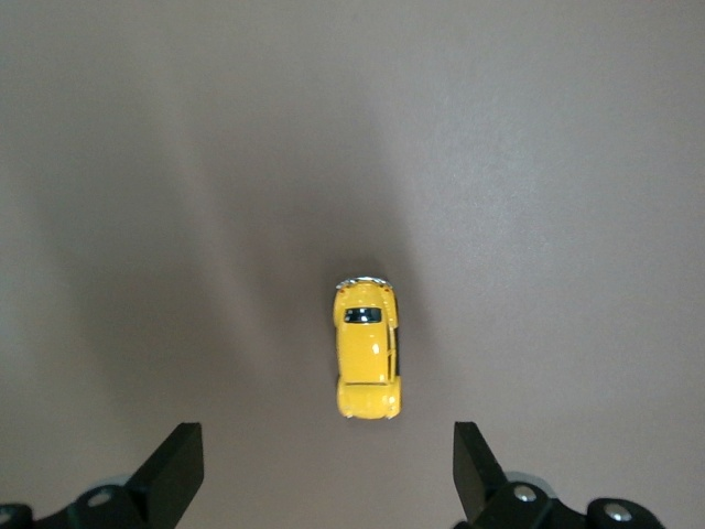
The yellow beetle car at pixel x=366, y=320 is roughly 4.2 centimeters across.
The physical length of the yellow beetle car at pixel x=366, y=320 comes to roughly 10.4 centimeters.
